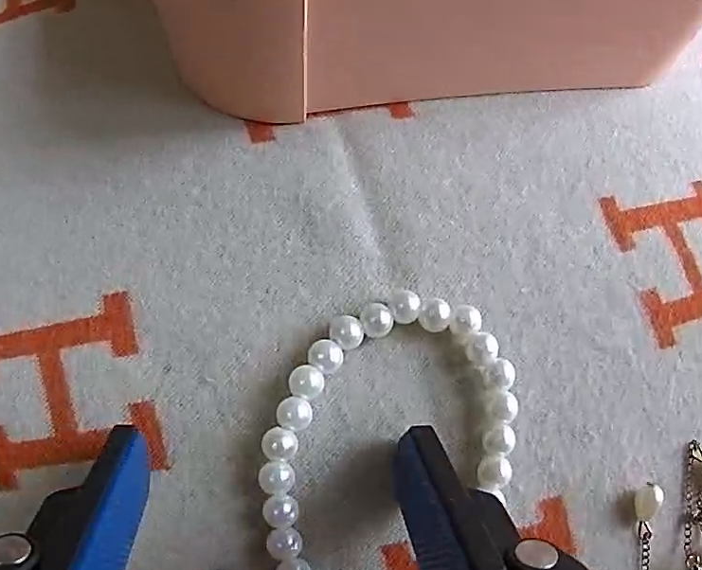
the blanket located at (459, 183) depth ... 0.151 m.
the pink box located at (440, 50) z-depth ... 0.138 m.
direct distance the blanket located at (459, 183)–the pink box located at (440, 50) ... 0.035 m.
